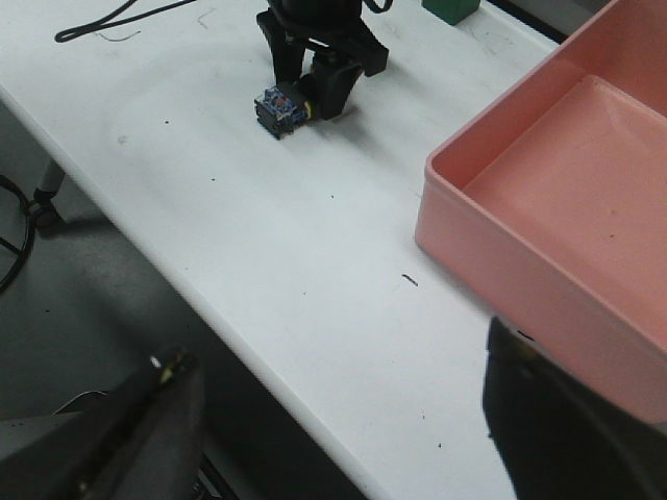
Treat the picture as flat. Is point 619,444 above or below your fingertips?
Below.
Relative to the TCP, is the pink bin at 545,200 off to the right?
Yes.
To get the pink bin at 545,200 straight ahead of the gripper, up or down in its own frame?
Down.
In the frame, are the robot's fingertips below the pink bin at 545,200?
Yes.
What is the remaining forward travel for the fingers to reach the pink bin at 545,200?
345 mm.
